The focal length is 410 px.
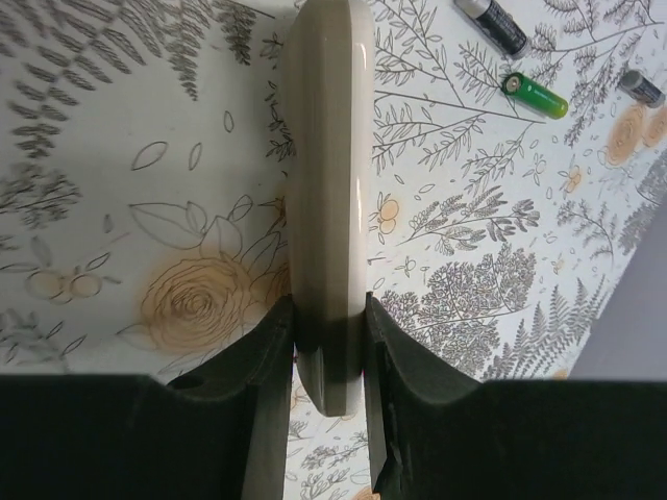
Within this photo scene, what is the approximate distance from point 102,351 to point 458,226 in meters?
0.168

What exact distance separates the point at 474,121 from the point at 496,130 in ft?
0.057

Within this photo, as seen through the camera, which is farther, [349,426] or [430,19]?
[349,426]

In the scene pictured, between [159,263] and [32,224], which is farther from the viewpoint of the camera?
[159,263]

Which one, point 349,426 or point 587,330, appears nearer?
point 349,426

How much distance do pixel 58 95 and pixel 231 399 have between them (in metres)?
0.096

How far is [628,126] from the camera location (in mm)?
260

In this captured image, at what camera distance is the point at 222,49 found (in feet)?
0.393

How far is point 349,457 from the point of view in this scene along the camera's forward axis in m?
0.251

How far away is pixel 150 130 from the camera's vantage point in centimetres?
11.9

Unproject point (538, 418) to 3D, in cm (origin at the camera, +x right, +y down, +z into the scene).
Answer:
(1.6, 1.3, 3.2)

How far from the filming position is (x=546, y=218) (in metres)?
0.254

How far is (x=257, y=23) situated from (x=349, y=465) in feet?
0.798

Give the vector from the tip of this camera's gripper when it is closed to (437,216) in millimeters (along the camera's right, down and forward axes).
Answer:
(52, -38, 51)

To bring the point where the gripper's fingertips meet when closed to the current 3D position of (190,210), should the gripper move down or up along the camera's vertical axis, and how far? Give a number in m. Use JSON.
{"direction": "up", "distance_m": 0.034}

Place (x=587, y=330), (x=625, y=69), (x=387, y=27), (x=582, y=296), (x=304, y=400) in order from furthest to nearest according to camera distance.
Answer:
1. (x=587, y=330)
2. (x=582, y=296)
3. (x=625, y=69)
4. (x=304, y=400)
5. (x=387, y=27)

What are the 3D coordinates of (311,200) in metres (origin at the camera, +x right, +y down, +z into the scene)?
(-0.006, -0.015, 0.114)

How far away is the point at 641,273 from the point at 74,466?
1.540 ft

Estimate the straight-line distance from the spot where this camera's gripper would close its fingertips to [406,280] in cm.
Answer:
7.1

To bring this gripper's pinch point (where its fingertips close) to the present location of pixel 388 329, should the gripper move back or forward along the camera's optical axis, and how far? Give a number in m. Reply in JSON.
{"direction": "back", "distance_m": 0.040}

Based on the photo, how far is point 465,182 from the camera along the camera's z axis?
0.657 feet

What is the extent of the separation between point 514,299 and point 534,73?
14.6 centimetres

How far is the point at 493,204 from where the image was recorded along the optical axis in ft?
0.719

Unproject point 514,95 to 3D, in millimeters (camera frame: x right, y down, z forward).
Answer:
(82, -72, 184)

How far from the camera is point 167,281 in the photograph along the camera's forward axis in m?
0.141

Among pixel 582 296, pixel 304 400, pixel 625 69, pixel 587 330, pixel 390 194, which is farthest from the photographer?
pixel 587 330

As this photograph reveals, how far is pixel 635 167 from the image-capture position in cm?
28.8
